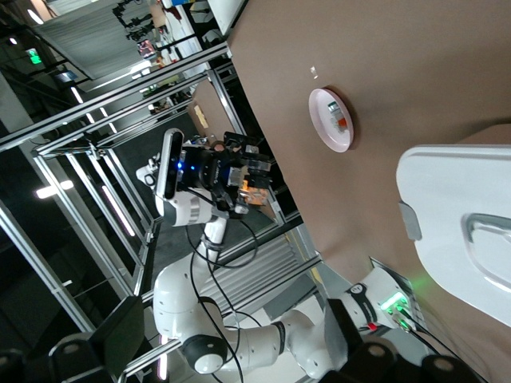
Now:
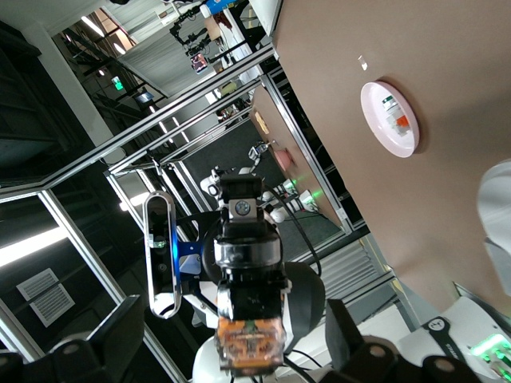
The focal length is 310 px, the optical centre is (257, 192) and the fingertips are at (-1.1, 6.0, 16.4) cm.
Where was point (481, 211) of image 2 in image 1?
[398, 183]
